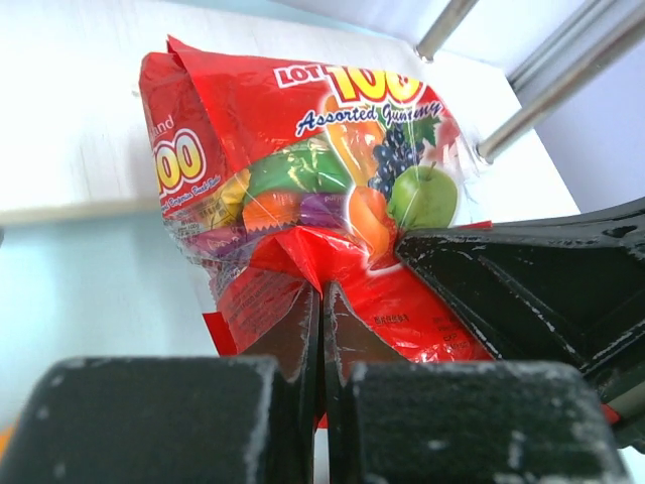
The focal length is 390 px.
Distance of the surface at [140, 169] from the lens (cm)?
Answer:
That's 25 cm.
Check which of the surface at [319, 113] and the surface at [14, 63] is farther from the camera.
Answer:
The surface at [14, 63], by depth.
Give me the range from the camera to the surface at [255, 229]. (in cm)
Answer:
It's roughly 14 cm from the lens.
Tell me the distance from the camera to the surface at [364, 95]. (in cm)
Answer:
The camera is 16 cm from the surface at [364, 95].
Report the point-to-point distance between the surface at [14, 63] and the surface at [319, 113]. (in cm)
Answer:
Best guess: 23 cm.
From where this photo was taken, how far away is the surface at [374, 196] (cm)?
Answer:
Looks like 16 cm.
